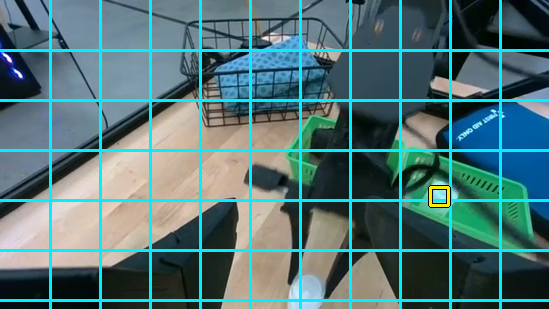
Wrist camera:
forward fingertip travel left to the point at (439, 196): 215 mm
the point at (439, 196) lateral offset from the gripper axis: right by 194 mm
